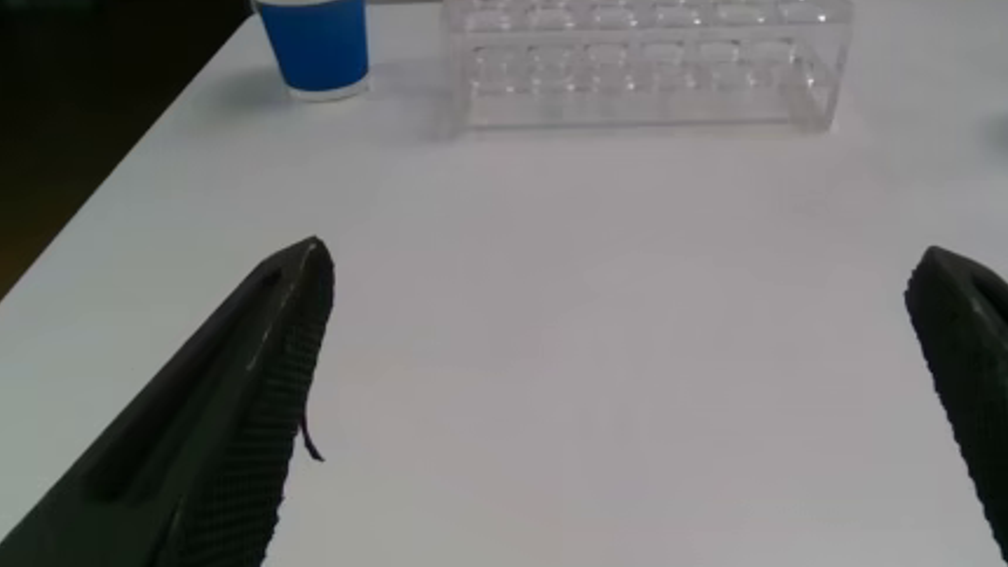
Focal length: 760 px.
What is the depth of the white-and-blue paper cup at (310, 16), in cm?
47.9
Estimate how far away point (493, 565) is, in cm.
24.9
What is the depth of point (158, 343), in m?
0.333
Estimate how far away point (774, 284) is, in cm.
35.4
